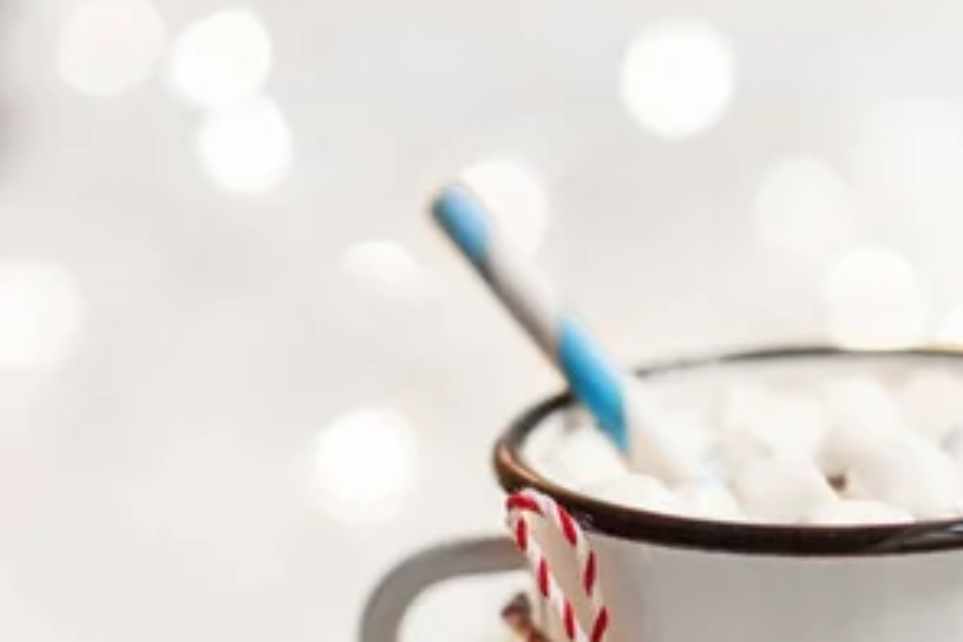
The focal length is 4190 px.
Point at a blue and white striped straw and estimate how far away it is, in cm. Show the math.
Pixel: (568, 342)
Edges: (440, 194), (686, 483)
Size in the image = sqrt((686 - 440)^2 + (483 - 194)^2) = 380 px
Real size ≈ 4.7 cm
Distance from the camera = focal length * real size / size in the image = 4190 * 4.7 / 380 = 51.8 cm
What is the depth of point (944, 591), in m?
0.48
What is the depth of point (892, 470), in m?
0.50
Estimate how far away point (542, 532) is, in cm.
50.0
